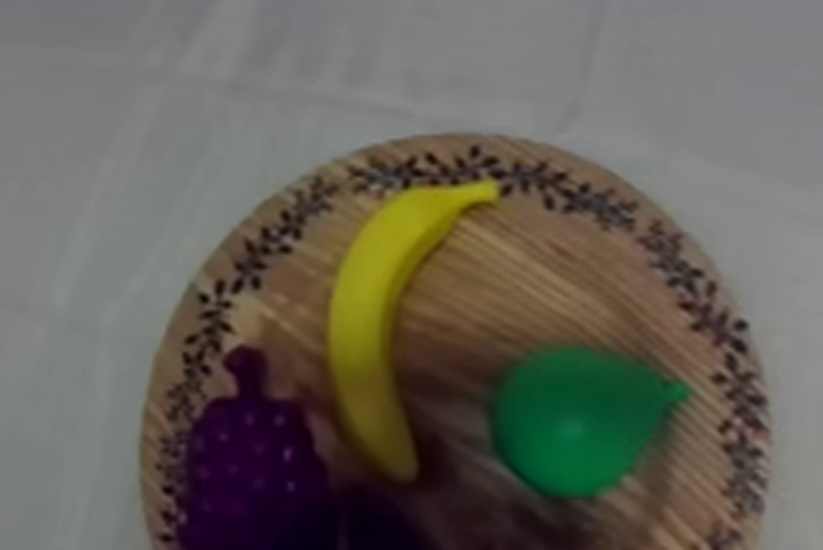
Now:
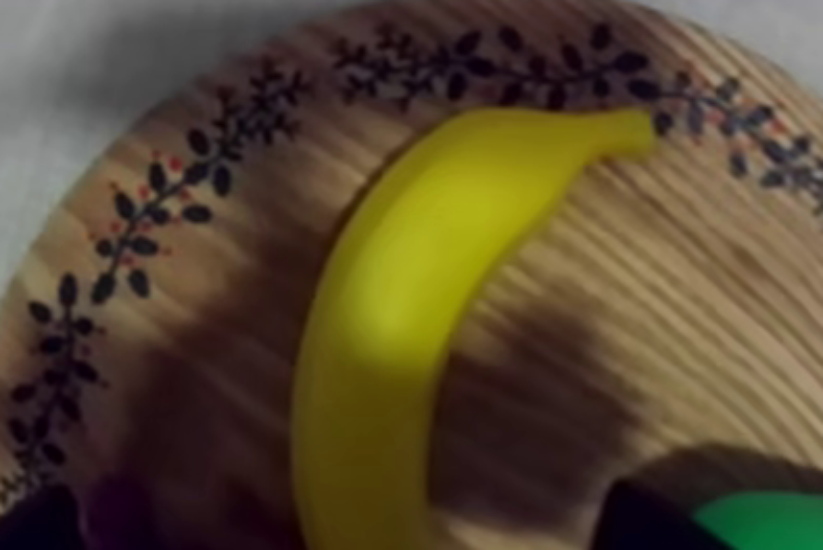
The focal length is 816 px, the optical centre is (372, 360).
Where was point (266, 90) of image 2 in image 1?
[317, 191]
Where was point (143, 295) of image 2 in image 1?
[257, 289]
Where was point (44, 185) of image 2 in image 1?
[208, 243]
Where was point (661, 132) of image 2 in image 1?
[505, 192]
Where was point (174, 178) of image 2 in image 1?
[274, 233]
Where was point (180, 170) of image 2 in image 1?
[277, 229]
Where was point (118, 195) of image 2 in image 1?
[246, 241]
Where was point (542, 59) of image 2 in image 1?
[446, 166]
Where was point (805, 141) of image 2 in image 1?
[585, 186]
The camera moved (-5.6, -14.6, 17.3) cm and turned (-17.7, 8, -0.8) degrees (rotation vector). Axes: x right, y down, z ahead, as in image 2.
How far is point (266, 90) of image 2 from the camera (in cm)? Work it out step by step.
Match in image 1: (317, 191)
Lens distortion: too large to triangulate
Depth ≈ 19.5 cm
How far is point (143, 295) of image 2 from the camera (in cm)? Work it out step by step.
Match in image 1: (257, 289)
Lens distortion: small
Corrected for the turn = (257, 289) rotated by (17.7, -8, 0.8) degrees = (125, 9)
Disparity in y = 9 − 295 = -286 px
Pixels from centre = 9 − 360 = -351 px
Depth = (focal length × move down − pixels from centre × move ahead) / disparity = (816 × (-14.6) − (-351) × 17.3) / (-286) = (-11913.6 − (-6072.3)) / (-286) = -5841.3 / (-286) = 20.4 cm
